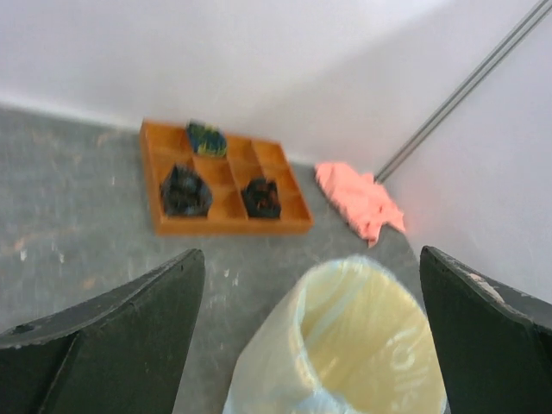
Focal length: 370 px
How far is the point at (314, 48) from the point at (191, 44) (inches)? 10.3 in.
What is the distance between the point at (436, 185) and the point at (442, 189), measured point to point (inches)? 1.0 in.
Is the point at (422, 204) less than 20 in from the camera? No.
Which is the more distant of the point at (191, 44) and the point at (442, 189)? The point at (442, 189).
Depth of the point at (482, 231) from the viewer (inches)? 36.5 in.
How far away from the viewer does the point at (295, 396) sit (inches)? 15.6 in.
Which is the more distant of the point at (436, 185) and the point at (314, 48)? The point at (436, 185).
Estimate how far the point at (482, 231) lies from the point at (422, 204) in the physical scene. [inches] 8.3 in.
